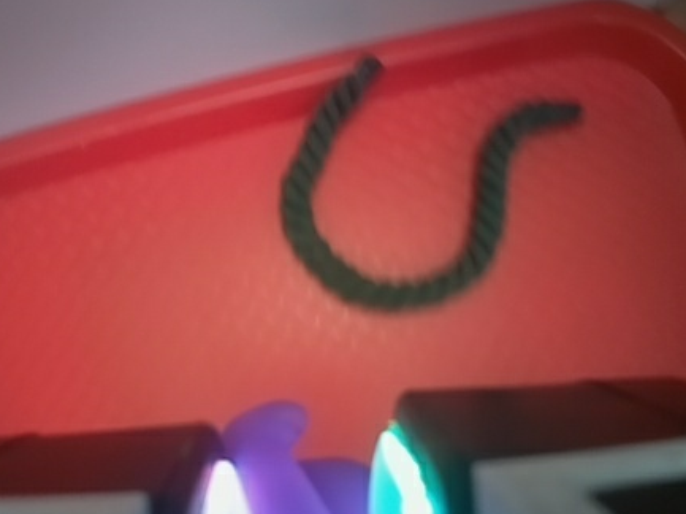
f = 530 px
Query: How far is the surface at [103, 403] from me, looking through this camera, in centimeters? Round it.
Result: It's 20 centimeters away.
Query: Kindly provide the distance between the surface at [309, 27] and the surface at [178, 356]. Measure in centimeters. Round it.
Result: Looks like 13 centimeters.
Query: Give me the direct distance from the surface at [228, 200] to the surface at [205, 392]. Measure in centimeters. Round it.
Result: They're about 8 centimeters apart.
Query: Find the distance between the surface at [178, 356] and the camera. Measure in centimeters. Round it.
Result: That's 20 centimeters.
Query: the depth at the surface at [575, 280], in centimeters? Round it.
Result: 22 centimeters.
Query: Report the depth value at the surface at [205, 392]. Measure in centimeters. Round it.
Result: Approximately 20 centimeters.
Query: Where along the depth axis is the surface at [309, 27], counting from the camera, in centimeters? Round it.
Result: About 19 centimeters from the camera.
